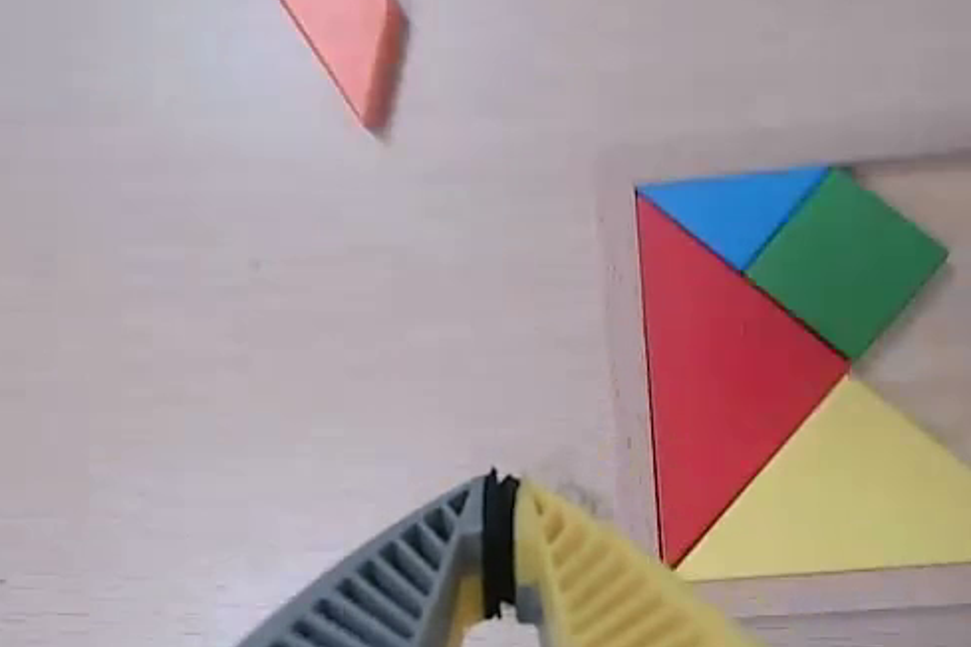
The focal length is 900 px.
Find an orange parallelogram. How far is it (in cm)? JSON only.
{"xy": [338, 8], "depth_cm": 24.8}
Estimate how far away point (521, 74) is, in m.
0.243
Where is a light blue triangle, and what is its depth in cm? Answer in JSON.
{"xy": [735, 211], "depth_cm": 23.3}
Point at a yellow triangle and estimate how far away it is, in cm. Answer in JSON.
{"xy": [864, 493], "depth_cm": 22.5}
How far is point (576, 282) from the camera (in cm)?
24.0
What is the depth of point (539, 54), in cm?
24.3
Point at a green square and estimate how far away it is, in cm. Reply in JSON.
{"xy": [846, 260], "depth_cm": 22.7}
